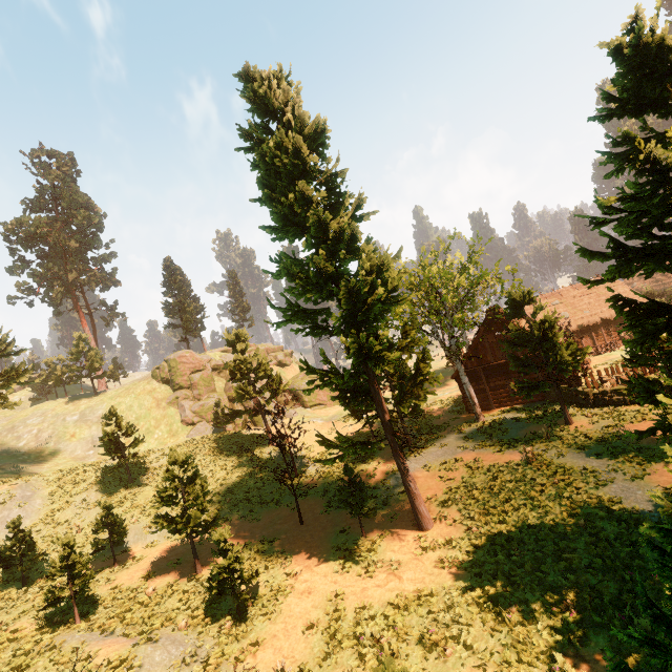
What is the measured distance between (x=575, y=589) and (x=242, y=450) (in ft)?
85.5

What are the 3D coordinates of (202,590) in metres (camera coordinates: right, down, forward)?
(-6.21, 11.82, 15.59)

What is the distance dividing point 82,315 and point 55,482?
35.4 metres

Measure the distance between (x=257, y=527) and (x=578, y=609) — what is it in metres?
16.4

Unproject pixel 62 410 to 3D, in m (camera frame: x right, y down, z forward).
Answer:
(-33.89, 9.17, 41.62)

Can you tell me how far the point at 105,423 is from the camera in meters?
26.0

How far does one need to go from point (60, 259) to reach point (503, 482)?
67181 millimetres

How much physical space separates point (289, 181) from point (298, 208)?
2454 millimetres

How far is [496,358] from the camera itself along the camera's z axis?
27.9m

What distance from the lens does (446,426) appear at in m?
26.8

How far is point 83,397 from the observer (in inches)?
1781

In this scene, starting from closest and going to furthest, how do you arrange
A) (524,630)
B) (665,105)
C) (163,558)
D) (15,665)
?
(665,105)
(524,630)
(15,665)
(163,558)

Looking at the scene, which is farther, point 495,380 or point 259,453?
point 259,453

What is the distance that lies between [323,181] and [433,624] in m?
18.7

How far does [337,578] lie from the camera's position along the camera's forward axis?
14805 mm

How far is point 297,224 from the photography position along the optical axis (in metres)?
15.9

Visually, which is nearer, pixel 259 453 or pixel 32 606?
pixel 32 606

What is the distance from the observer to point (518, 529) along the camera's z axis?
13.8 metres

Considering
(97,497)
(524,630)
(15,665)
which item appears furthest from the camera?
(97,497)

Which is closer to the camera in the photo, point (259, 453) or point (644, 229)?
point (644, 229)

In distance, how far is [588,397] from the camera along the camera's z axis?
853 inches

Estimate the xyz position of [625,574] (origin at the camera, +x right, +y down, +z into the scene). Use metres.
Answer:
(8.86, 7.32, 10.30)

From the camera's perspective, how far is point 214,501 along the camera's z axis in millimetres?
23906
